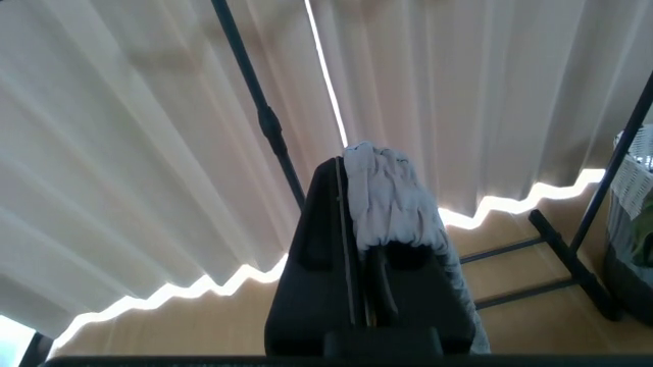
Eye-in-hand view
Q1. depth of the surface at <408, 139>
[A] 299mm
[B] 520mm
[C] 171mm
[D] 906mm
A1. D

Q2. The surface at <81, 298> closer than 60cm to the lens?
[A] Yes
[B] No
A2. B

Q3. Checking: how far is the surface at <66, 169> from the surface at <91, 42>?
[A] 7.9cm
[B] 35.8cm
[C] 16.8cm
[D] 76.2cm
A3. B

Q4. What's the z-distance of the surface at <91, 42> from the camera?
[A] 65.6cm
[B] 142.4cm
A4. A

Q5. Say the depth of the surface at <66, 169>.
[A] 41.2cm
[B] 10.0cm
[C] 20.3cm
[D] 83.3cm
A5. D

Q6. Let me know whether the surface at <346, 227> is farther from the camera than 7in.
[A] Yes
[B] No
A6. B

